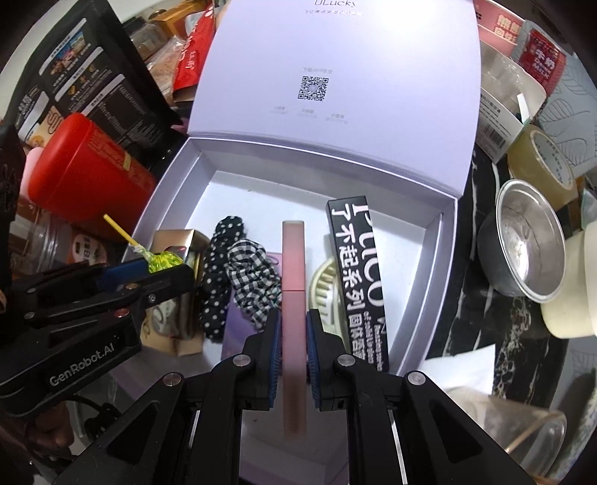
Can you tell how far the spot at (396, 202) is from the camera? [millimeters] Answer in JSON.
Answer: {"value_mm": 153}
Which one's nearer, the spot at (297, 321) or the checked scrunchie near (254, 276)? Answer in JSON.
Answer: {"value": "spot at (297, 321)"}
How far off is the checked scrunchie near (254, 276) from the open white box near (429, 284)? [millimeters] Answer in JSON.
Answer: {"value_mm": 111}
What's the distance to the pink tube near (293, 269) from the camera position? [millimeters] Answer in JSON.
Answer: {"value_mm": 127}
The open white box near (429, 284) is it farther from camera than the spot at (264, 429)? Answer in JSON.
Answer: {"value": false}
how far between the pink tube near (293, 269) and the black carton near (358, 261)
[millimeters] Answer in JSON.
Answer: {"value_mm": 40}
